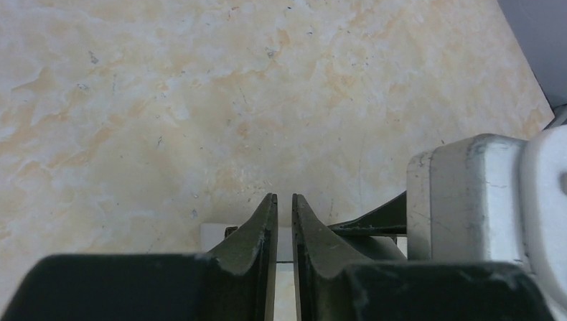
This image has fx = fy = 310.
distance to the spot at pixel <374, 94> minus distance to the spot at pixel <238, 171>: 0.084 metres.
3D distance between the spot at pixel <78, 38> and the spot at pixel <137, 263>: 0.273 metres.
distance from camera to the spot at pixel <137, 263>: 0.034 metres.
